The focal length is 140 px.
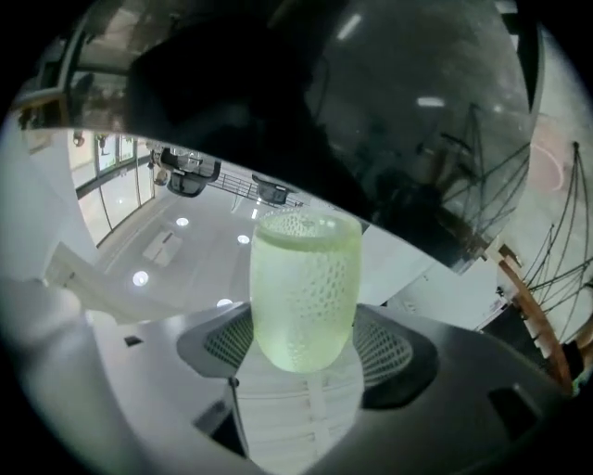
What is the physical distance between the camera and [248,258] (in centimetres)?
604.5

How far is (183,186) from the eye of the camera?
0.798 meters

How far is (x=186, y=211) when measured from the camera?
5624 millimetres

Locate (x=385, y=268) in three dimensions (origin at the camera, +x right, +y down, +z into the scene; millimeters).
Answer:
(410, 158, 604)

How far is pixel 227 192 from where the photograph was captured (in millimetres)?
5831

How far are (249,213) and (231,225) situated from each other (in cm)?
107.0

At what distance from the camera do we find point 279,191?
1.268 metres

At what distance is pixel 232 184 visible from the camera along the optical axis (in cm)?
559.7

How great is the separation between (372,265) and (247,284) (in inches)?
219.41

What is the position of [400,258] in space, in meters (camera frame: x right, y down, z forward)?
(0.473, 0.107, 0.575)

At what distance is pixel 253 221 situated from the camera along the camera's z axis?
22.043 ft

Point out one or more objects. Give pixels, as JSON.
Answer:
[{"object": "pale green dimpled cup", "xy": [303, 287]}]

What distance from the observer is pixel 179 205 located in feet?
17.875
